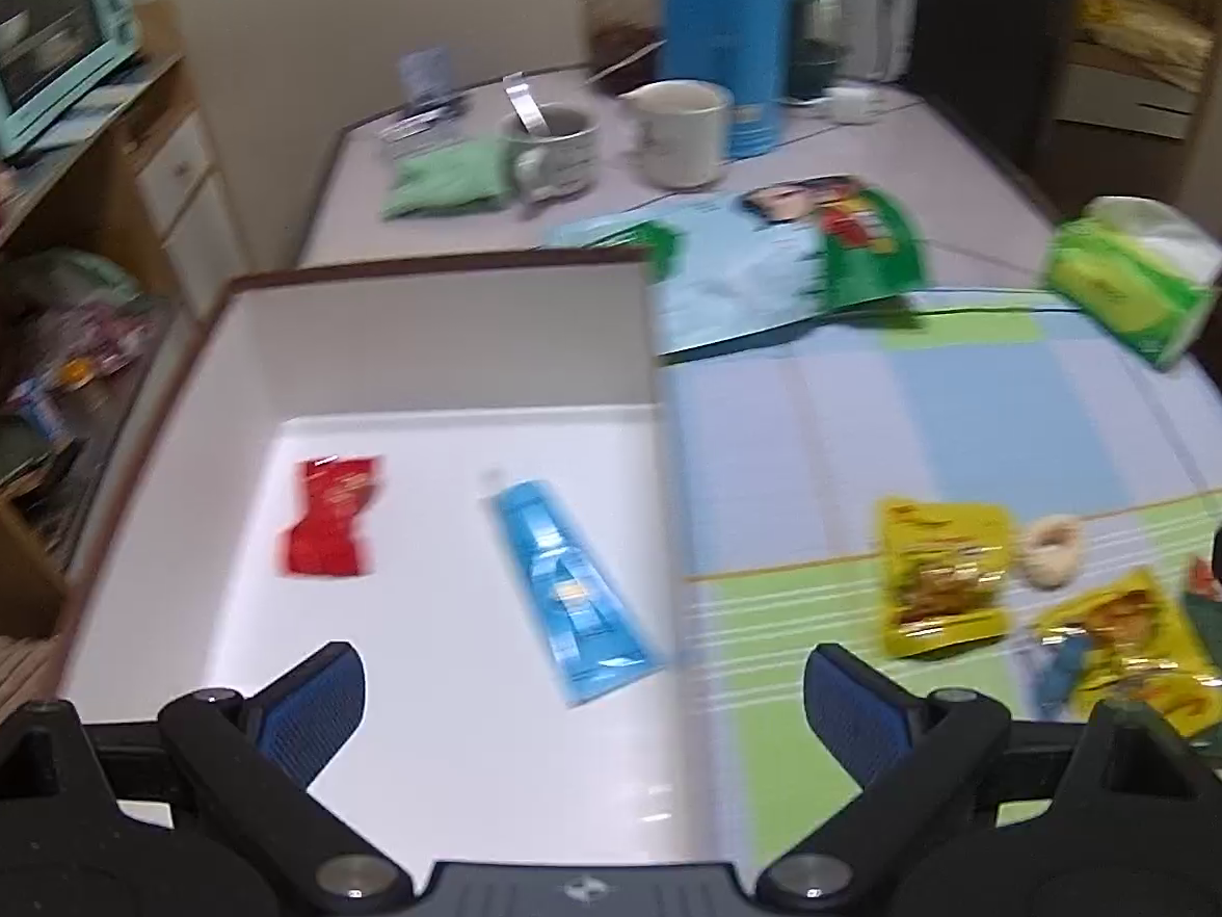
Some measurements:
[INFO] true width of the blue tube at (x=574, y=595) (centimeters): 3.9
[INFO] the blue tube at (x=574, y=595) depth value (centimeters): 37.9
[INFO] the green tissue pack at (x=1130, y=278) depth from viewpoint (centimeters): 48.8
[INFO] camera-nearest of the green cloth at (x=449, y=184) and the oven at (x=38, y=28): green cloth
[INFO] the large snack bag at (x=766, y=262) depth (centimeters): 51.1
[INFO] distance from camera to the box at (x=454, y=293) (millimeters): 423
